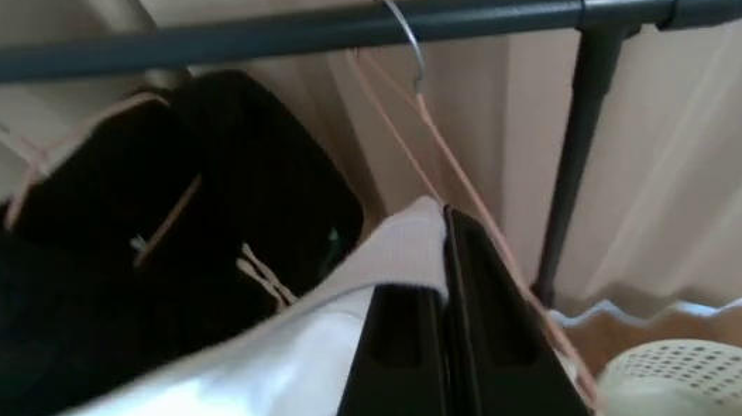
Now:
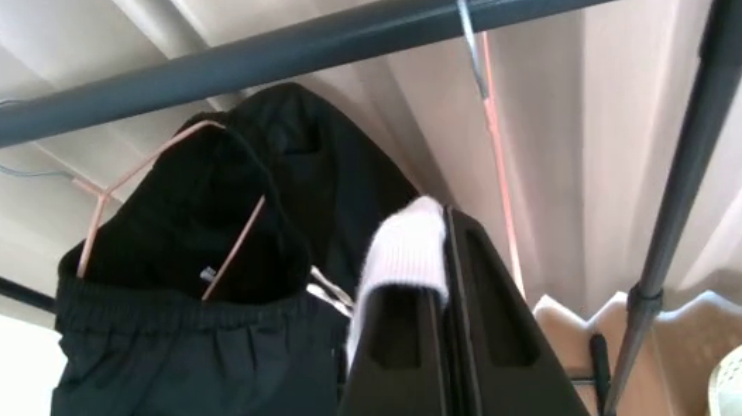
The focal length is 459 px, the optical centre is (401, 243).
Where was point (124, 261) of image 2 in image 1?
[55, 222]
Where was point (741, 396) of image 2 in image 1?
[623, 400]
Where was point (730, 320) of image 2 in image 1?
[620, 329]
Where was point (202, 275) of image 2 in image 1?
[132, 243]
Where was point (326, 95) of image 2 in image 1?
[269, 86]
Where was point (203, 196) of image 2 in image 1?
[141, 168]
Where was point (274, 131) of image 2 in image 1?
[217, 113]
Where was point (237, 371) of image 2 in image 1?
[162, 338]
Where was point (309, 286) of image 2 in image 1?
[239, 262]
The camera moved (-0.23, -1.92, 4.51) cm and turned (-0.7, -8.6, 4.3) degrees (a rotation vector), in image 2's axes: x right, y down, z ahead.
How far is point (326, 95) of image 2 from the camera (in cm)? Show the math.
Match in image 1: (269, 86)
Lens distortion: small
With the camera's turn undone = (269, 86) rotated by (0.7, 8.6, -4.3) degrees = (329, 92)
Parallax in x = 329 - 326 = 3 px, too small to triangulate
Depth ≈ 56.8 cm
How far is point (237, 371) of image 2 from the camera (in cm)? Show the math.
Match in image 1: (162, 338)
Lens distortion: small
With the camera's turn undone = (162, 338) rotated by (0.7, 8.6, -4.3) degrees = (251, 341)
Parallax in y = 341 - 371 = -30 px
Pixels from centre = 341 - 243 = 98 px
Depth = (focal length * move down - pixels from centre * move ahead) / parallax = (459 * (-1.92) - 98 * 4.51) / (-30) = (-881.28 - 441.98) / (-30) = -1323.26 / (-30) = 44.1 cm
